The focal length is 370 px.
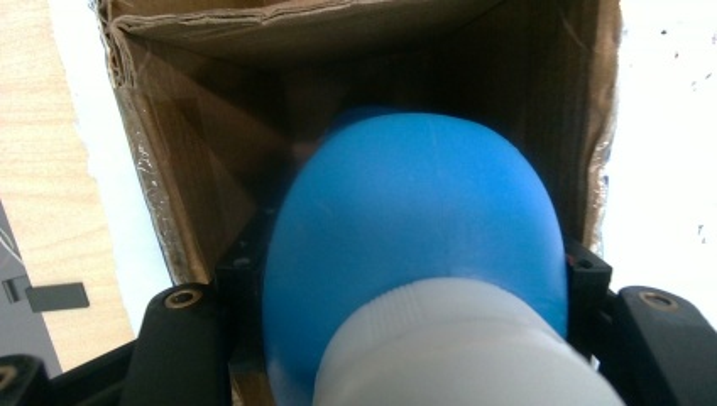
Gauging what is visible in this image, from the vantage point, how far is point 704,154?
0.801ft

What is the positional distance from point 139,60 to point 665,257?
0.333 meters

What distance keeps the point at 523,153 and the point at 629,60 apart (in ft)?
0.610

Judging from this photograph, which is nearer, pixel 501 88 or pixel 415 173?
pixel 415 173

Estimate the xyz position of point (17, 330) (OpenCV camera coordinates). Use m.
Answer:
(-0.285, 0.107, 0.306)

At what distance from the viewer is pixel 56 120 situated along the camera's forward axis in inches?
9.92

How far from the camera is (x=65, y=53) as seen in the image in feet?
0.762

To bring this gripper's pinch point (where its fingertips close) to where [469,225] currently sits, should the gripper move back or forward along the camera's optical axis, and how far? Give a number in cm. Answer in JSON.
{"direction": "back", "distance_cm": 4.5}

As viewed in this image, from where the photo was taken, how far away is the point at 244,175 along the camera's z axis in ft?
0.435

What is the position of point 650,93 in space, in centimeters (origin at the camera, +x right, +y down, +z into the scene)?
(19.0, -7.1, 23.4)

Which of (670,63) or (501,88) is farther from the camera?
(670,63)

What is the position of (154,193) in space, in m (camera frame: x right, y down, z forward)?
(-0.045, -0.002, 0.081)

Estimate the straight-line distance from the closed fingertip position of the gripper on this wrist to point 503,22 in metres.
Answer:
0.072

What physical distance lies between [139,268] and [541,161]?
0.274 meters

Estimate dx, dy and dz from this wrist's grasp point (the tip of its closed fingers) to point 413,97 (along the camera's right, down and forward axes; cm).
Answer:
(2.5, -7.4, 11.9)

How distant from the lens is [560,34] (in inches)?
3.32

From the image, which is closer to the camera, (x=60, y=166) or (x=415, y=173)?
(x=415, y=173)

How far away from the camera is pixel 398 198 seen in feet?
0.221

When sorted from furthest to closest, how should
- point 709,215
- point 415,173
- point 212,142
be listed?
point 709,215, point 212,142, point 415,173

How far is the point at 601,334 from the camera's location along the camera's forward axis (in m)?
0.074

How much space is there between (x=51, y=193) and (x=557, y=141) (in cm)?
32.6

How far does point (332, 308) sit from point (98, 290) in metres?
0.300

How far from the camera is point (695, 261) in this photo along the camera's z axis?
263 millimetres

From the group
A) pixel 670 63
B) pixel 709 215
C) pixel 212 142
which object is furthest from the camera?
pixel 709 215

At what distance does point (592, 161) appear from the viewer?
0.266 ft

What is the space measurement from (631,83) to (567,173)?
0.715 feet

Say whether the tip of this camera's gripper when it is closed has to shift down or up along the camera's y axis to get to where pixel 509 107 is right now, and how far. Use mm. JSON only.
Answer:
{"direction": "up", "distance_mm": 37}
